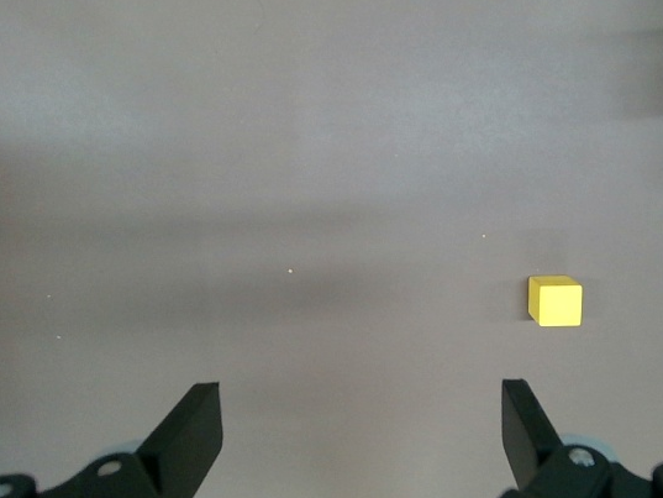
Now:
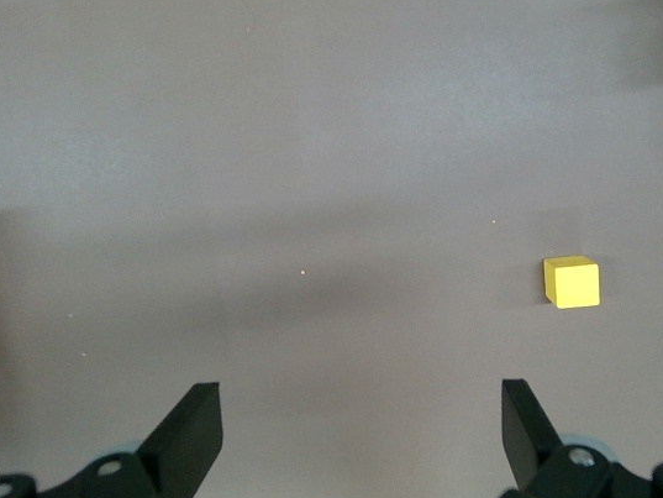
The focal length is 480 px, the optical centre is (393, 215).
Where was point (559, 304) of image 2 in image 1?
[541, 322]
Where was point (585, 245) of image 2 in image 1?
[571, 266]
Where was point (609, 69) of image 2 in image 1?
[607, 97]
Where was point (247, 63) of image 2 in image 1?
[253, 58]
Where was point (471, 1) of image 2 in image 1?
[479, 18]
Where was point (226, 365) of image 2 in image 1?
[209, 361]
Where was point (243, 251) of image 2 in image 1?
[232, 245]
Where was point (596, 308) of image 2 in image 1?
[577, 328]
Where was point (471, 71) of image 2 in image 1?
[473, 86]
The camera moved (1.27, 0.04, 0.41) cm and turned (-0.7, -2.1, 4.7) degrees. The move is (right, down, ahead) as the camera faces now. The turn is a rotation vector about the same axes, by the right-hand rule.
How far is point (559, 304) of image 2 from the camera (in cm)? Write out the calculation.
Same point in image 1: (541, 322)
Lens distortion: small
Corrected for the turn = (541, 322) rotated by (0.7, 2.1, -4.7) degrees = (568, 304)
Parallax in x = 568 - 559 = 9 px, too small to triangulate
Estimated depth ~ 55.3 cm
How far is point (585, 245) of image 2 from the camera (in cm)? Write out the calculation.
Same point in image 1: (571, 266)
Lens distortion: small
Corrected for the turn = (571, 266) rotated by (0.7, 2.1, -4.7) degrees = (594, 245)
Parallax in x = 594 - 585 = 9 px, too small to triangulate
Estimated depth ~ 59.1 cm
